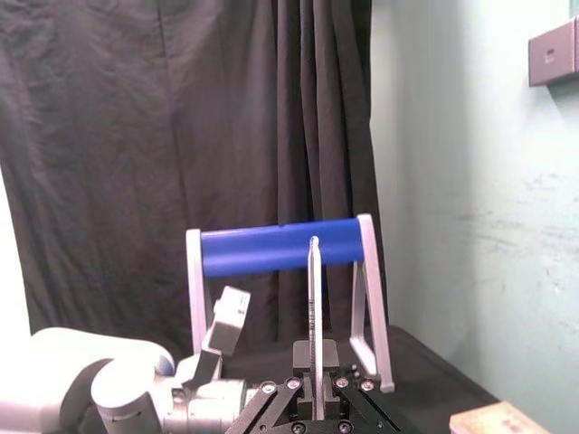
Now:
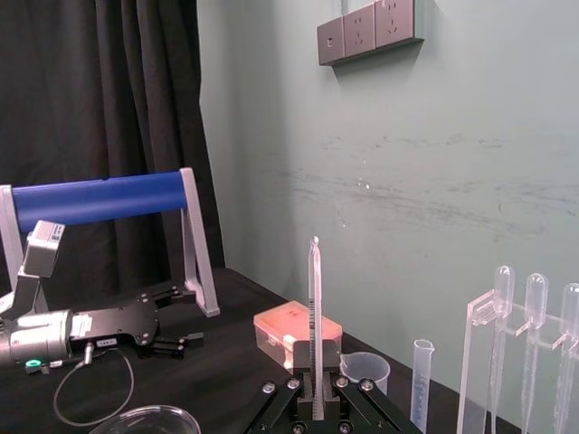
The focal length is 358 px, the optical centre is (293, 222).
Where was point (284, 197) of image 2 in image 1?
[463, 244]
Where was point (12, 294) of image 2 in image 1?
[194, 362]
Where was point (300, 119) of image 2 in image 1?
[493, 154]
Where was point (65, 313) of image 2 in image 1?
[240, 384]
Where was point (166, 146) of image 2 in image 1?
[335, 185]
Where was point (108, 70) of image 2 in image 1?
[283, 113]
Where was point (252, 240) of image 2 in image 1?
[417, 289]
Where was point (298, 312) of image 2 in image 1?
[516, 424]
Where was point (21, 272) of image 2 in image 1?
[205, 346]
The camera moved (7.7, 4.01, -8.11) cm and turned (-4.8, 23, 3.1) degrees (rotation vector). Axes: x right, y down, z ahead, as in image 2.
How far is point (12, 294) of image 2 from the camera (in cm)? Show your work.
In image 1: (194, 362)
Lens distortion: small
With the camera's turn undone = (194, 362) rotated by (4.8, -23, -3.1) degrees = (25, 365)
Disparity in y = 365 − 294 = 71 px
Pixels from centre = 365 − 222 = 143 px
Depth = (focal length × move down − pixels from centre × move ahead) / disparity = (358 × 4.01 − 143 × (-8.11)) / 71 = (1435.58 − (-1159.73)) / 71 = 2595.31 / 71 = 36.6 cm
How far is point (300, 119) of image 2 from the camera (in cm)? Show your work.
In image 1: (493, 154)
Lens distortion: small
With the camera's turn undone = (493, 154) rotated by (4.8, -23, -3.1) degrees = (330, 126)
Disparity in x = 330 − 300 = 30 px
Pixels from centre = 330 − 293 = 37 px
Depth = (focal length × move right − pixels from centre × move ahead) / disparity = (358 × 7.7 − 37 × (-8.11)) / 30 = (2756.6 − (-300.07)) / 30 = 3056.67 / 30 = 101.9 cm
